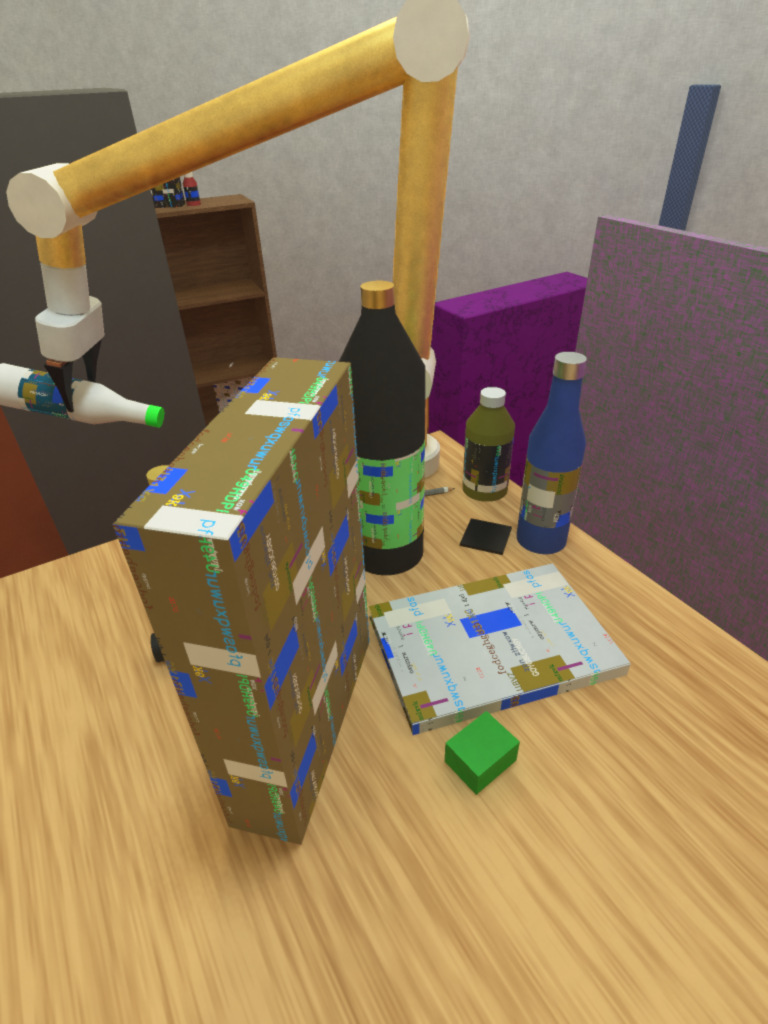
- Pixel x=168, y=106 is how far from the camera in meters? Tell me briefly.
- About 2.831 meters.
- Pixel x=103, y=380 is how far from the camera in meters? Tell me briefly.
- About 1.601 meters.
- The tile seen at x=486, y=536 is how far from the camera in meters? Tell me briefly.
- About 0.732 meters.
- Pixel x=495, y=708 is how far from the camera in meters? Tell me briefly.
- About 0.538 meters.
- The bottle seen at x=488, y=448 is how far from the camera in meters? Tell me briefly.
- About 0.748 meters.
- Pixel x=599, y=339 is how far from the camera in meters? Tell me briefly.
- About 0.989 meters.
